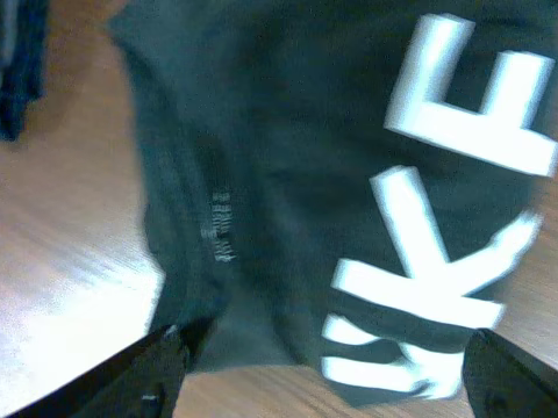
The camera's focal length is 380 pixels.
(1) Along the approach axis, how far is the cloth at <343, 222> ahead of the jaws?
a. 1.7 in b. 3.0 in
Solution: b
